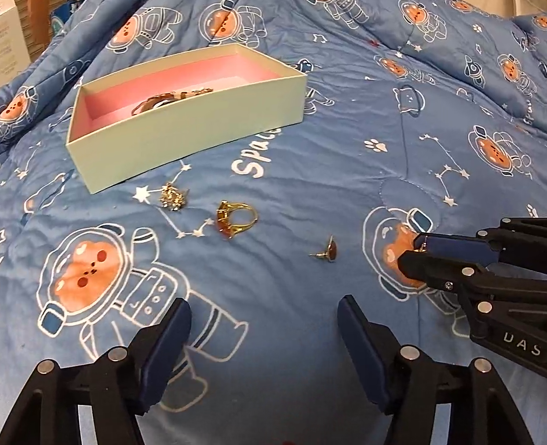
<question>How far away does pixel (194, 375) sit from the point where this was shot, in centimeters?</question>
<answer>Looks like 9.8 cm.</answer>
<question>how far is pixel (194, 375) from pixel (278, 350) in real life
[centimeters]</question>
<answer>Roughly 3.9 cm in a straight line.</answer>
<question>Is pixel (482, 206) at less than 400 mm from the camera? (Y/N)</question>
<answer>Y</answer>
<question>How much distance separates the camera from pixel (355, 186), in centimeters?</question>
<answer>Somewhere near 18.8 cm.</answer>
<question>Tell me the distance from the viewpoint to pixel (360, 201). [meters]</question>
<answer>Roughly 0.178 m from the viewpoint.</answer>
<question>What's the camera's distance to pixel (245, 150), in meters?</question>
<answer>0.203 m, roughly.</answer>
